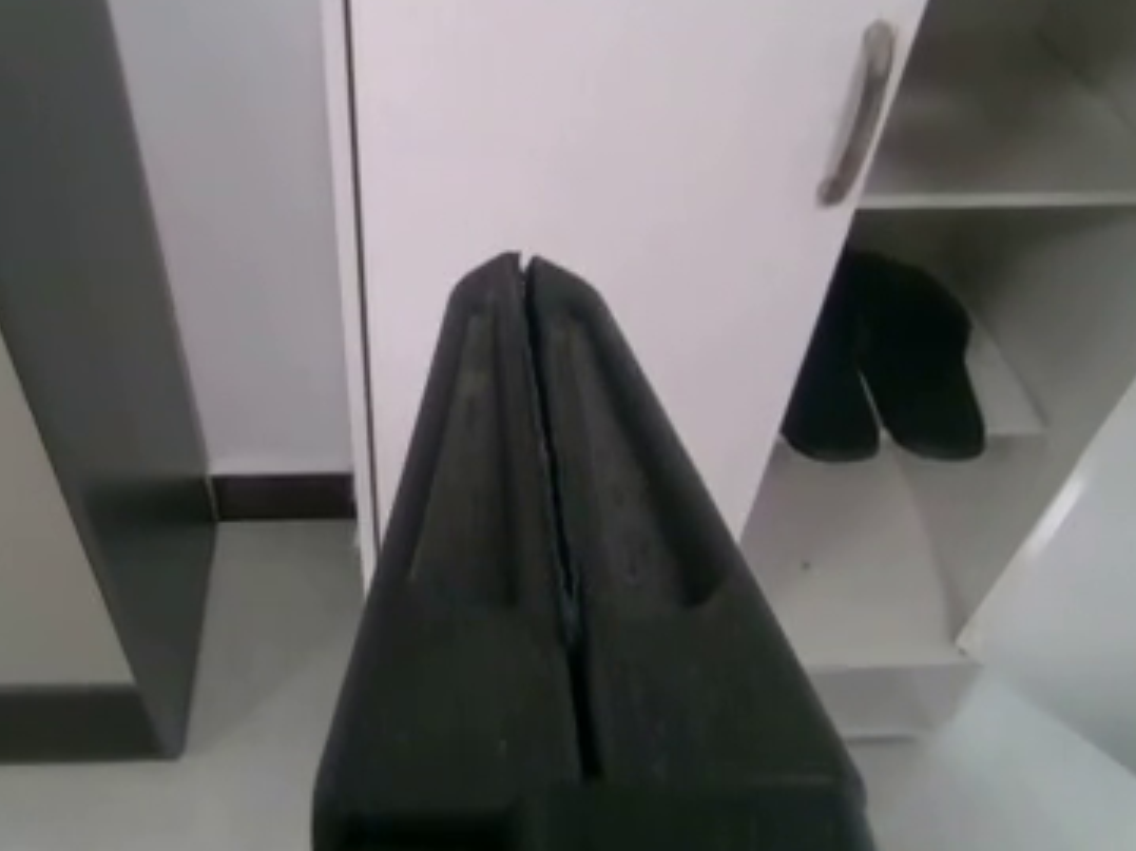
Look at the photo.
The translation of the handle near <874, 52> that puts it where the dark baseboard near <257, 495> is, in camera coordinates, is 37.9 centimetres left, 29.3 centimetres down and 66.3 centimetres forward.
the handle near <874, 52> is the destination; in depth from the camera, the black slipper near <909, 311> goes closer
In this shot, the vertical image direction of the black slipper near <909, 311> with respect to the dark baseboard near <257, 495> is up.
Which way the black slipper near <909, 311> moves to reach the dark baseboard near <257, 495>, left or right in the image: left.
